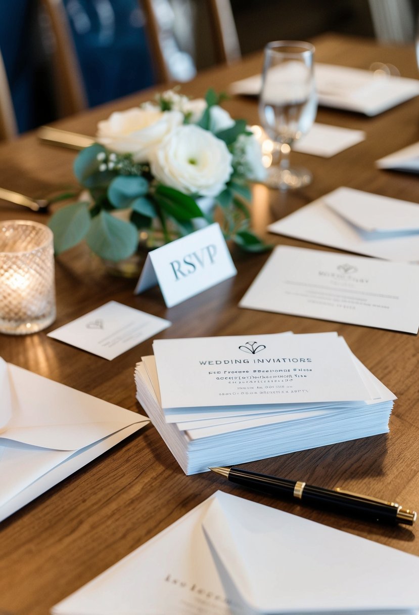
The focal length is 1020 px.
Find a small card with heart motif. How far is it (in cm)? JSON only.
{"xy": [110, 330], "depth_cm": 78.6}
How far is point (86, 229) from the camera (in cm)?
82.9
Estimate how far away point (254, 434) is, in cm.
64.0
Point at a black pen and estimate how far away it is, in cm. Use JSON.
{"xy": [322, 497], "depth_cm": 61.3}
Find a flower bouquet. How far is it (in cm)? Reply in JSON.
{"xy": [161, 178], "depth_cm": 82.7}
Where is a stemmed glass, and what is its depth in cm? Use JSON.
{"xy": [288, 104], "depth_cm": 100.1}
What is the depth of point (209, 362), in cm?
68.1
